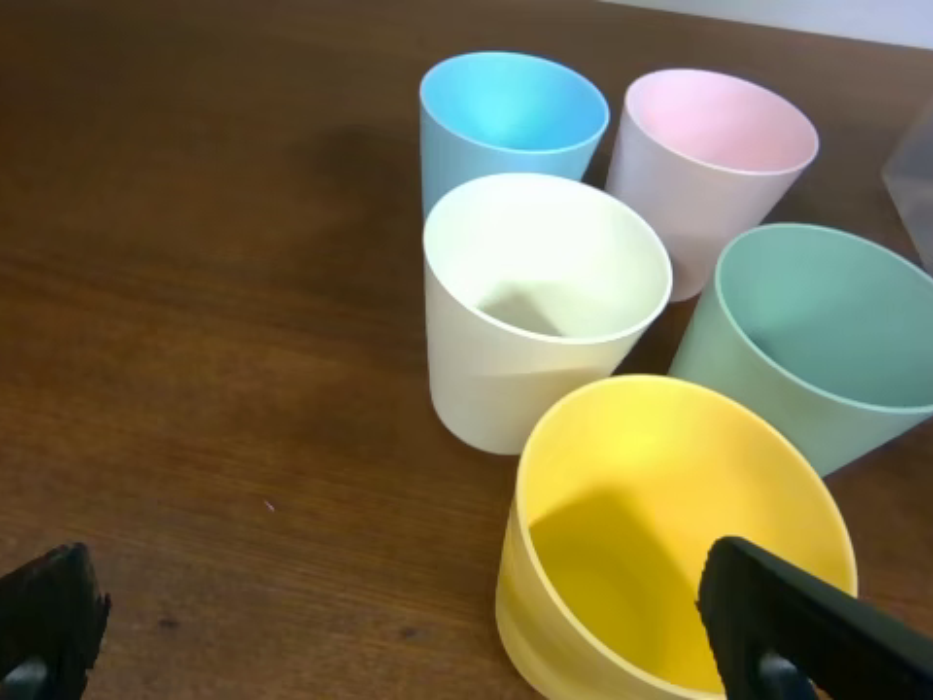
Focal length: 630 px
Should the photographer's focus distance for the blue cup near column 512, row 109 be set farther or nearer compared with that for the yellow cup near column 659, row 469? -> farther
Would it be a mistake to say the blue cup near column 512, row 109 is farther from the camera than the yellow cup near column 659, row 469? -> no
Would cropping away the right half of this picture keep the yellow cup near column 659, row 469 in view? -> no
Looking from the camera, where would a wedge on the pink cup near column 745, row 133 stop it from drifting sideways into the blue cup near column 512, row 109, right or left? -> left
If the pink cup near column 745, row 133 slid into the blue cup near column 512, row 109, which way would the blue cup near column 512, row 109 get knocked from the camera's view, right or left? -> left
